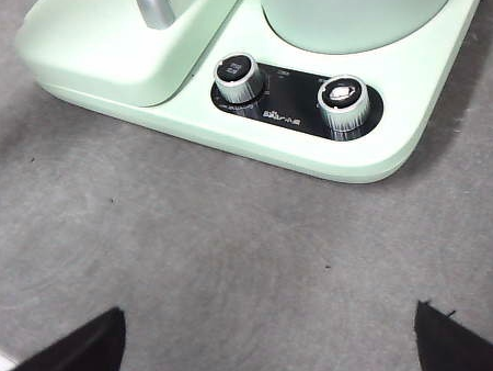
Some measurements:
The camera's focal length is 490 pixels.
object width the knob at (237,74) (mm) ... 33
